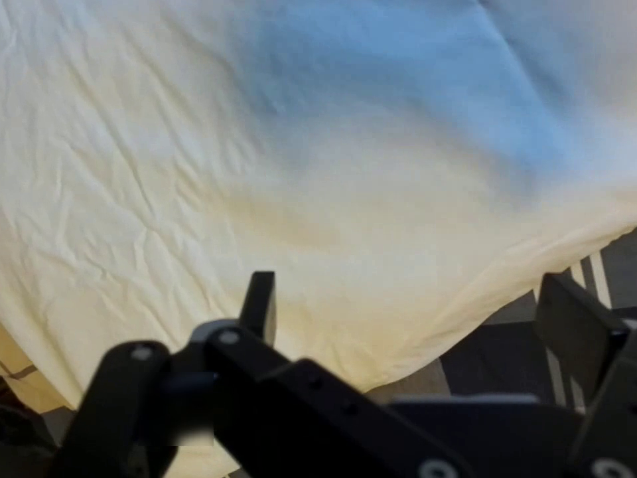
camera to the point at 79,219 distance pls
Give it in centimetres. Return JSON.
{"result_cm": 24.9}
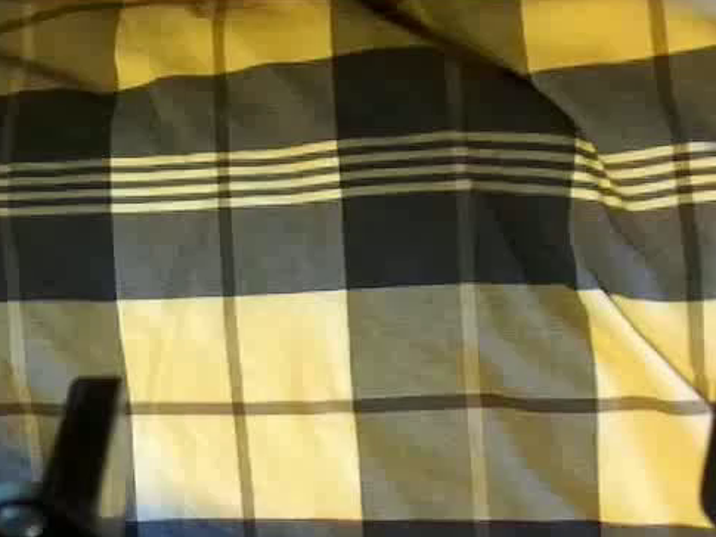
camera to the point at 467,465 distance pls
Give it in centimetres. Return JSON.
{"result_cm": 71.6}
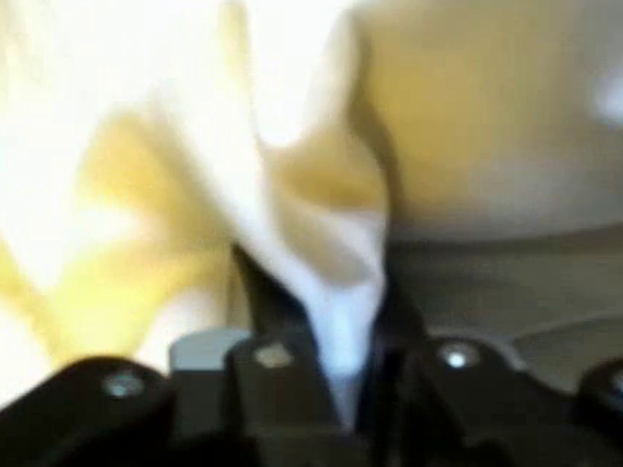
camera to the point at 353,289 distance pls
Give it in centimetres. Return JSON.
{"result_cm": 14.0}
